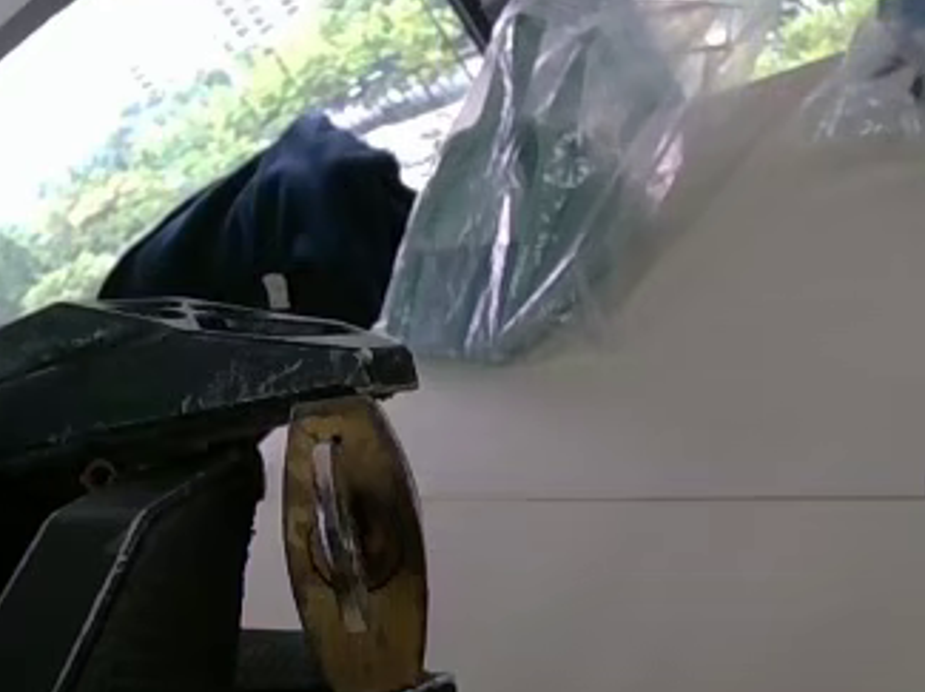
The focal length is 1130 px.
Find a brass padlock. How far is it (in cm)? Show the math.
Pixel: (357, 551)
Edge pixels: (289, 559), (422, 540)
Size in pixels = √((422 - 289)² + (559 - 540)²) = 134 px
Real size ≈ 1.4 cm
Depth = focal length × real size / size in pixels = 1130 × 1.4 / 134 = 11.8 cm
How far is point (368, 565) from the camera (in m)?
0.118
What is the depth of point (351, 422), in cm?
11.3
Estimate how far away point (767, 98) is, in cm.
58.6
